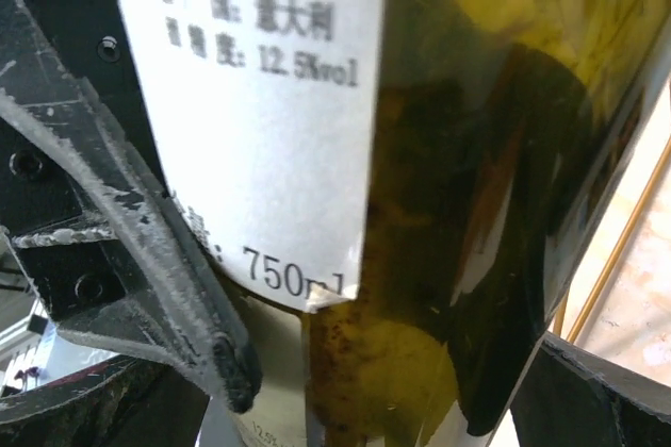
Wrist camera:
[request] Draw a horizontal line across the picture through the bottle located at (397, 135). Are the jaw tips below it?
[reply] Yes.
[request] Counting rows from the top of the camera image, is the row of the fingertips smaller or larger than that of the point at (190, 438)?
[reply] Smaller.
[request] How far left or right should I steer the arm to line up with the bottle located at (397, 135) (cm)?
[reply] Right by 0.6 cm.
